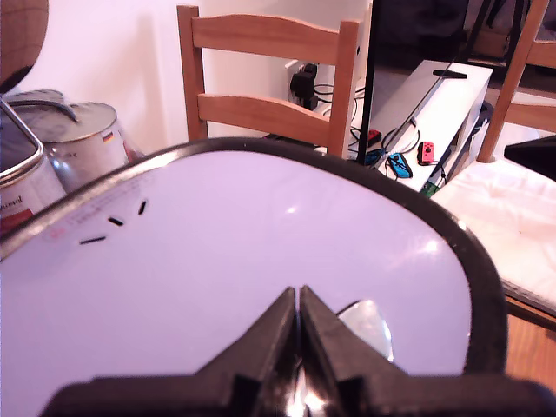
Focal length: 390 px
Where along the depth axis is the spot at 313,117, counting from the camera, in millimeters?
Maybe 545 millimeters.
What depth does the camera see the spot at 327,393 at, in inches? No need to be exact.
The depth is 3 inches.
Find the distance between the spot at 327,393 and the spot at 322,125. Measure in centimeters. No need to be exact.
Around 49 centimeters, point to point.
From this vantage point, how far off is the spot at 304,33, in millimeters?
501 millimeters, roughly.
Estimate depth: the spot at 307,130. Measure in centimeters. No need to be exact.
Depth: 56 centimeters.
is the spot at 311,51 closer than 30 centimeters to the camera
No
